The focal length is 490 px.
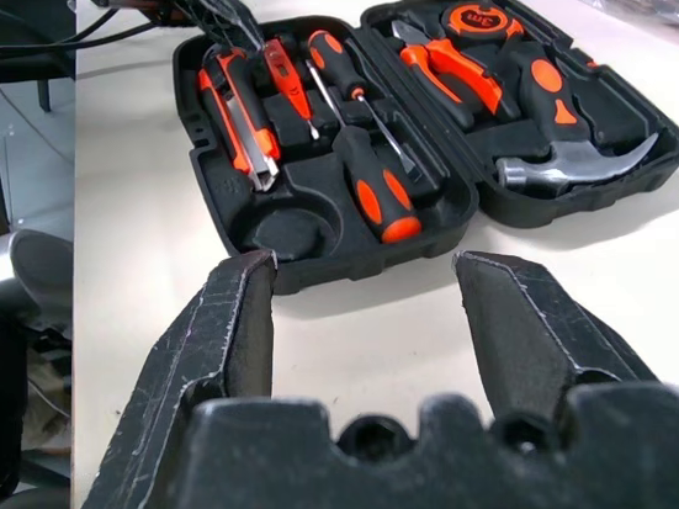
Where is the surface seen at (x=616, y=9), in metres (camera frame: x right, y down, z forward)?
(0.250, -0.221, 0.436)

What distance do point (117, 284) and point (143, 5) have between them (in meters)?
0.206

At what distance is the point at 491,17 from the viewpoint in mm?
387

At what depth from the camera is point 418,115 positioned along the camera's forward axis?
0.306 meters

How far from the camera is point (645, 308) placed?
0.250 meters

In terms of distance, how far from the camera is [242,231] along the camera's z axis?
0.263 meters

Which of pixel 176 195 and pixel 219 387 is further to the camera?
pixel 176 195

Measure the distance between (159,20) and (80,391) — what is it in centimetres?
27.6

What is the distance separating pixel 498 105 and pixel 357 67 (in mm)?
105

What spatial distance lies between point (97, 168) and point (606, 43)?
42.8 centimetres

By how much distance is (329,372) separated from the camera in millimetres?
228

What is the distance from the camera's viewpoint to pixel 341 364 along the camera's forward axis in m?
0.231

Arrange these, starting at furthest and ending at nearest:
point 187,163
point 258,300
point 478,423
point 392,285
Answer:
point 187,163, point 392,285, point 258,300, point 478,423

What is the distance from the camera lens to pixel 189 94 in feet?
1.074

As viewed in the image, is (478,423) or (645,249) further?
(645,249)

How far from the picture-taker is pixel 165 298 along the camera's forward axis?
0.254 m

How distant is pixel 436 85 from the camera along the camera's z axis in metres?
0.323

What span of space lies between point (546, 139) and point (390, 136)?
9.7 centimetres

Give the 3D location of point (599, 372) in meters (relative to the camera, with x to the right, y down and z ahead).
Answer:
(0.034, 0.016, 0.064)

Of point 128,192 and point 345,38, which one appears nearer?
point 128,192

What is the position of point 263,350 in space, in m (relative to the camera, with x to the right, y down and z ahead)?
(-0.013, 0.016, 0.084)

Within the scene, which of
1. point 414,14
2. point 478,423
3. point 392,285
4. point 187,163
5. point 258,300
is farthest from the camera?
point 414,14

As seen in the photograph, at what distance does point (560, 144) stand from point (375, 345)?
17.2cm
